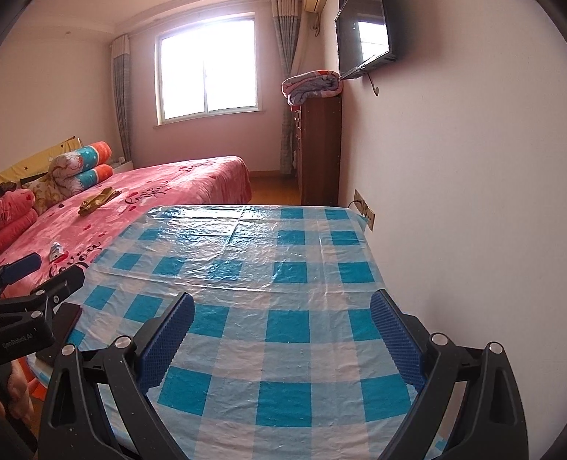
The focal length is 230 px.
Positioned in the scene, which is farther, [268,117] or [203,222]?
[268,117]

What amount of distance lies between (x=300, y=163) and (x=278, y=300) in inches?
63.32

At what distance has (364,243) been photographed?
45.1cm

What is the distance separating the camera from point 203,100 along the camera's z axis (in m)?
2.490

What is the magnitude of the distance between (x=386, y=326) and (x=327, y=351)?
18.7cm

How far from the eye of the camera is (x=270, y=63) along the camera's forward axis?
7.112 feet

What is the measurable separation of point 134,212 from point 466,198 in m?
1.201

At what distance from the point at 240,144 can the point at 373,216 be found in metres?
2.153

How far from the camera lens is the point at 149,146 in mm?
2625

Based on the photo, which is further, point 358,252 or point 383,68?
point 383,68

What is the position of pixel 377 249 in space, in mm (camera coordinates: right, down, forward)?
(442, 91, 1003)

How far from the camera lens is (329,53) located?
167.9 cm

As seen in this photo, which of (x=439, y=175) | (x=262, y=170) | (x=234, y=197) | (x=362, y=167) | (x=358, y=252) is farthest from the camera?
(x=262, y=170)

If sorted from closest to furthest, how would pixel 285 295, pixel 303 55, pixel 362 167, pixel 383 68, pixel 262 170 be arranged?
pixel 285 295
pixel 383 68
pixel 362 167
pixel 303 55
pixel 262 170

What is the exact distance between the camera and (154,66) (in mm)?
2101

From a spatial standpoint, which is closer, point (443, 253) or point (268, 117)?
point (443, 253)

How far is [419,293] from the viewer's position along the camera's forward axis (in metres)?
0.617

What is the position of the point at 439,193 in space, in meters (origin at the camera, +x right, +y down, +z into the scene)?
(0.425, -0.100, 0.512)

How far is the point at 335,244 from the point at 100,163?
246.4 cm

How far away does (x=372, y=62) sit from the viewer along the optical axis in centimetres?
63.4

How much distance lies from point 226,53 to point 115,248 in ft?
9.393

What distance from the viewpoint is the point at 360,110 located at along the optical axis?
1.097 meters

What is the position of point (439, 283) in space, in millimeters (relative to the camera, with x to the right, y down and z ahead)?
(432, 149, 510)
